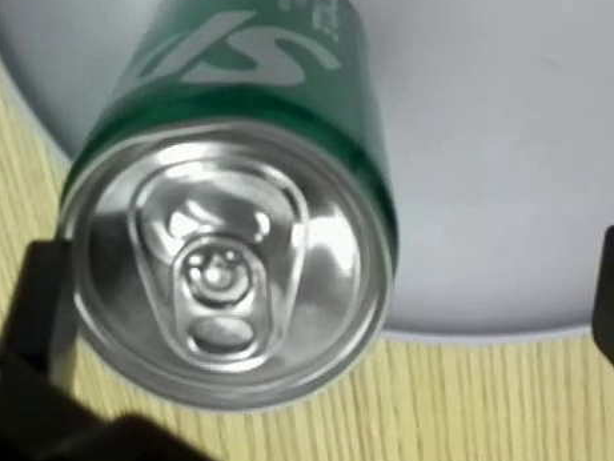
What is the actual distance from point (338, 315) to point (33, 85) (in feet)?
0.373

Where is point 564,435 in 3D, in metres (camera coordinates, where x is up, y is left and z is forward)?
(-0.061, -0.076, 0.315)

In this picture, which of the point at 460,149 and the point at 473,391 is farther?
the point at 473,391

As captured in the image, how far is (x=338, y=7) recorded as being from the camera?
0.218m

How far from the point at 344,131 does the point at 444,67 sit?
0.340 feet

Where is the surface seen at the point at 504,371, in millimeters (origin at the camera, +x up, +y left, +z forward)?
(-41, -56, 302)

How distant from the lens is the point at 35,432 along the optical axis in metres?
0.099

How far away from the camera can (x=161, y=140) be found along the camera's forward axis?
151 mm

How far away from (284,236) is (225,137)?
0.018 meters

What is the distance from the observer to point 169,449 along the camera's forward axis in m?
0.092

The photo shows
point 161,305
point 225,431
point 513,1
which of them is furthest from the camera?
point 225,431

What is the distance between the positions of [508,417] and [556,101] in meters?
0.102

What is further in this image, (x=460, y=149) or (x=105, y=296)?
(x=460, y=149)

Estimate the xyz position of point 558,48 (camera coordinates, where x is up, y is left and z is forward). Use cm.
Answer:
(4.6, -6.2, 25.4)

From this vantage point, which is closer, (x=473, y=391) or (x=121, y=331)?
(x=121, y=331)

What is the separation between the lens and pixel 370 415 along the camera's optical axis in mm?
306

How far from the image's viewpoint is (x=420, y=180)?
0.876 feet

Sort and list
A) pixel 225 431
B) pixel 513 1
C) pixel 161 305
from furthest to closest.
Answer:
pixel 225 431
pixel 513 1
pixel 161 305

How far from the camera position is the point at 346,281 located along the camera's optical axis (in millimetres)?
159

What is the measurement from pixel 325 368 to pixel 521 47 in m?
0.122

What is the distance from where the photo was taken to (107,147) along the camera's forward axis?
0.155 meters

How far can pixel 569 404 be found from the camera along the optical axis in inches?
12.20
